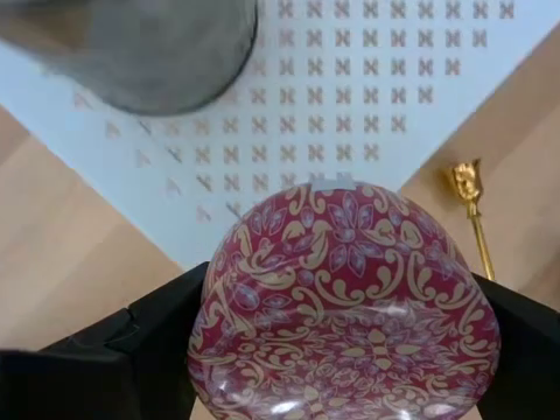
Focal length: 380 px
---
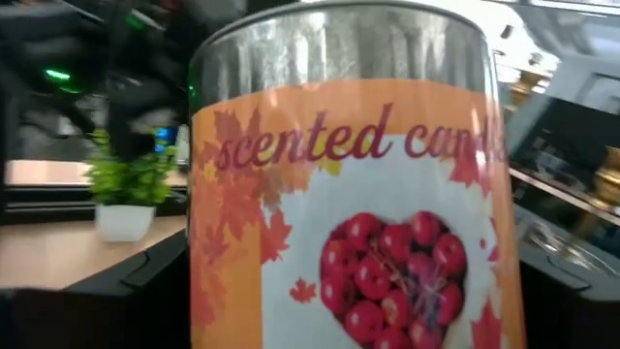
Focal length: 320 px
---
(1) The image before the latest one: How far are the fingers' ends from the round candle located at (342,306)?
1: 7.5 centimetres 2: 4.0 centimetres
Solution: 2
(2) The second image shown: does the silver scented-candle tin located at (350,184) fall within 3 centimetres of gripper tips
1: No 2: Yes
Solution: 1
